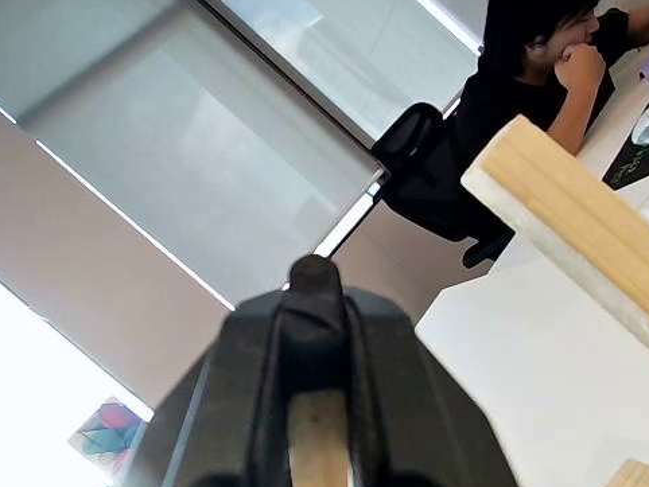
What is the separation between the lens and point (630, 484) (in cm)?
24.4

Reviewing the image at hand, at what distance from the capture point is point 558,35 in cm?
95.2

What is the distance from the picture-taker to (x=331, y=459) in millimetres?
87

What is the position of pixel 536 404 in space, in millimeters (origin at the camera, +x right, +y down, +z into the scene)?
(206, 157, 395)

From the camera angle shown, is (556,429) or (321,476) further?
(556,429)

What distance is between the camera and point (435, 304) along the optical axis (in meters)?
0.860

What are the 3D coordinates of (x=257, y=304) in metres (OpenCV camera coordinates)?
(-0.015, 0.014, 0.089)

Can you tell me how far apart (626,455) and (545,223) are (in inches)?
8.78

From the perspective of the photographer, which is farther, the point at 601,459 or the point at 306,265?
the point at 601,459

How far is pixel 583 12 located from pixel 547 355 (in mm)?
823

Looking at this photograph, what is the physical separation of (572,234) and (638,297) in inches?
1.39

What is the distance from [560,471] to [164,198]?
5.901 feet

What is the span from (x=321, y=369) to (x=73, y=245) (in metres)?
1.718

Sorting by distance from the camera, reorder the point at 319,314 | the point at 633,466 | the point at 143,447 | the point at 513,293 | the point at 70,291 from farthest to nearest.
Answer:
the point at 70,291, the point at 513,293, the point at 633,466, the point at 319,314, the point at 143,447

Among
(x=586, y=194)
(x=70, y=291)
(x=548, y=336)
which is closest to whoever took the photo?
(x=586, y=194)

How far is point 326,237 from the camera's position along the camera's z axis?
1902 mm

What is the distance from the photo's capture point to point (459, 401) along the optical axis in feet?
0.208

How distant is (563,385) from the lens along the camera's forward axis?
387 mm

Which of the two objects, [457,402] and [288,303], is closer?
[457,402]

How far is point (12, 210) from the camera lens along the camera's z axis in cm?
147.0

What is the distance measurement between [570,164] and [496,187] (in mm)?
34

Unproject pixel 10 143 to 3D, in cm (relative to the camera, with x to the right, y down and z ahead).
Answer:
(-118.4, -37.6, 152.6)

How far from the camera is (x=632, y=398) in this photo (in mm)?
318
